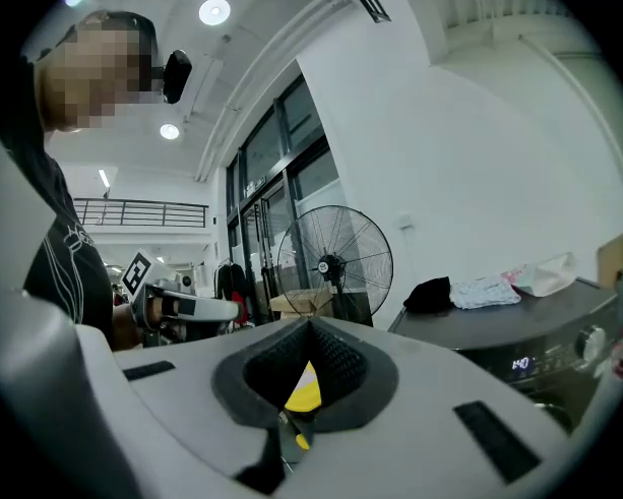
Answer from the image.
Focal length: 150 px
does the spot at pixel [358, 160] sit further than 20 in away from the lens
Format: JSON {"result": true}
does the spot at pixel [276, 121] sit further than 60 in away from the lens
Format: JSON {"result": true}
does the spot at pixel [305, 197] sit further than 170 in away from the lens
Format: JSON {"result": false}
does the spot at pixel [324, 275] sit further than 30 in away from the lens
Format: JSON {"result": true}
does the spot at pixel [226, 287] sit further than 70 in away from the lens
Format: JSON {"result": true}
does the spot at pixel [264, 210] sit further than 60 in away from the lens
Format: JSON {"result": true}
